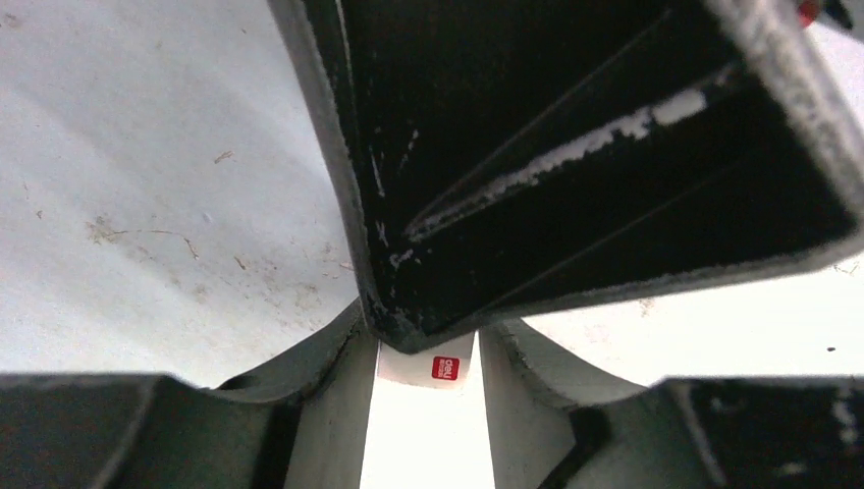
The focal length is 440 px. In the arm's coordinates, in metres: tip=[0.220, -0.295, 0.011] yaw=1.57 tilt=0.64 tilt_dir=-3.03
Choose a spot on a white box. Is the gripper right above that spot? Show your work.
White box: at (409, 366)
Going straight down, the gripper lands at: (429, 293)
Offset right in the image ≈ -0.005 m
Offset up in the image ≈ -0.019 m
Image right, in the arm's axes = (cos(yaw), sin(yaw)) = (cos(1.57), sin(1.57)) = (0.001, 1.000)
Image up, in the arm's axes = (-sin(yaw), cos(yaw)) = (-1.000, 0.001)
Move = offset right × image right + offset up × image up = -0.005 × (0.001, 1.000) + (-0.019) × (-1.000, 0.001) = (0.019, -0.005) m
Target = tip + move = (0.220, -0.295) + (0.019, -0.005) = (0.239, -0.300) m
Distance to move = √(0.019² + (-0.005)²) = 0.01965 m
Lined up (within 0.02 m)? 0.01965 < 0.02, so yes
